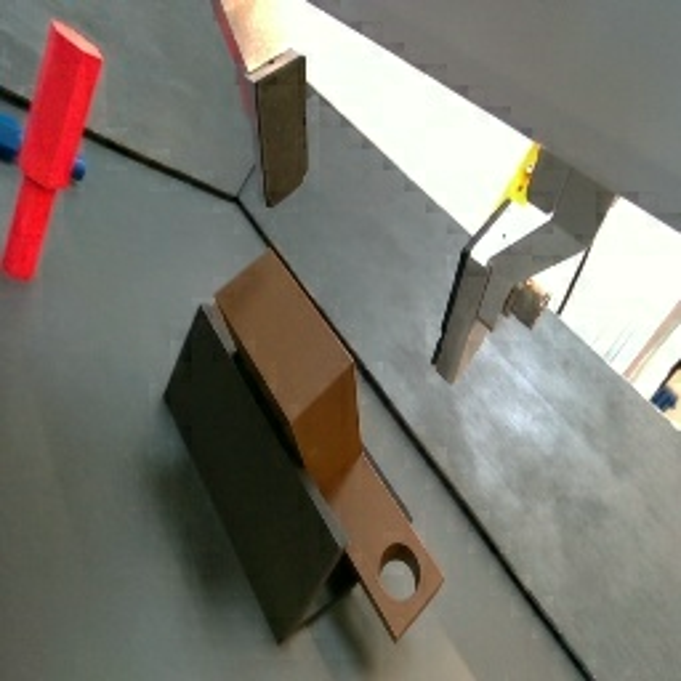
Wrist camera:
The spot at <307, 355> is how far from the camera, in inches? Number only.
6.4
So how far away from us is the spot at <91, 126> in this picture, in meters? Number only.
0.397
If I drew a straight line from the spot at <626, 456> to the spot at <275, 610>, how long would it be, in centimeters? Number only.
35.3
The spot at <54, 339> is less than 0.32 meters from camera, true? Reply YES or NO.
YES
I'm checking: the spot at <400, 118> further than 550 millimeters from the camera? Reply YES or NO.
YES
